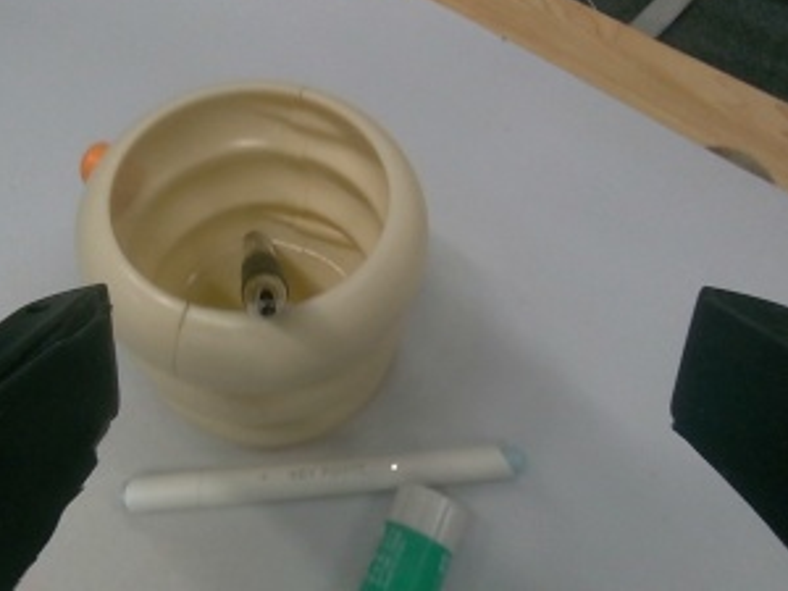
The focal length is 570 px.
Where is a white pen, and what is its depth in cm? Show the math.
Position in the image: (219, 487)
Edge pixels: (124, 495), (524, 460)
Size in pixels = sqrt((524 - 124)^2 + (495 - 460)^2) = 402 px
Real size: about 14.6 cm
Depth = focal length * real size / size in pixels = 570 * 14.6 / 402 = 20.7 cm
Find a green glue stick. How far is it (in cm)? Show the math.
Position in the image: (426, 521)
Edge pixels: (384, 534), (450, 560)
Size in pixels = sqrt((450 - 384)^2 + (560 - 534)^2) = 71 px
Real size: about 2.3 cm
Depth = focal length * real size / size in pixels = 570 * 2.3 / 71 = 18.5 cm
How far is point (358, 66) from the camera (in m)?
0.327
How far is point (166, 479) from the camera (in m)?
0.204
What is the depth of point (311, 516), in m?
0.209
